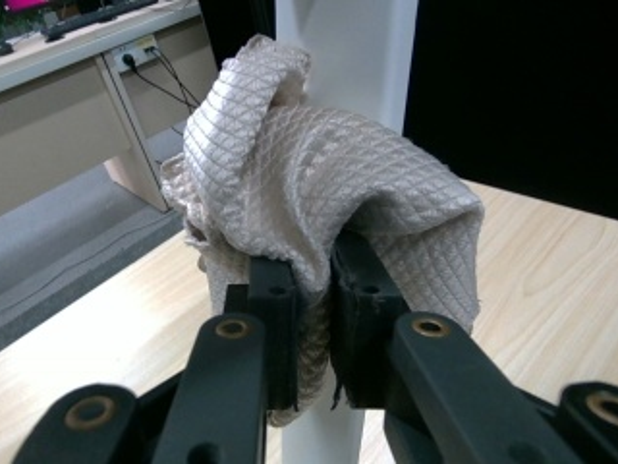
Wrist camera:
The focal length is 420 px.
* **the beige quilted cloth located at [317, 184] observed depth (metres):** 0.092
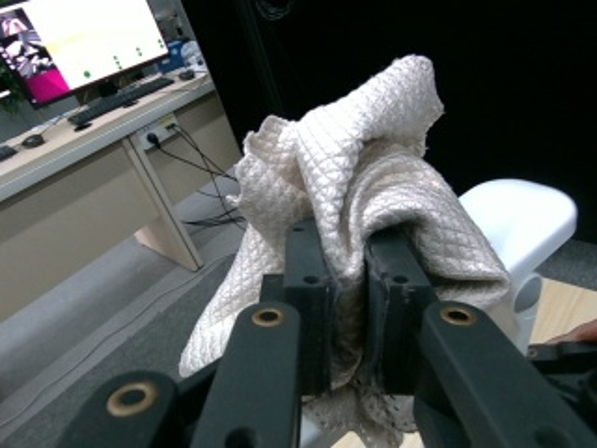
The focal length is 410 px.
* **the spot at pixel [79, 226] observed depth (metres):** 1.453
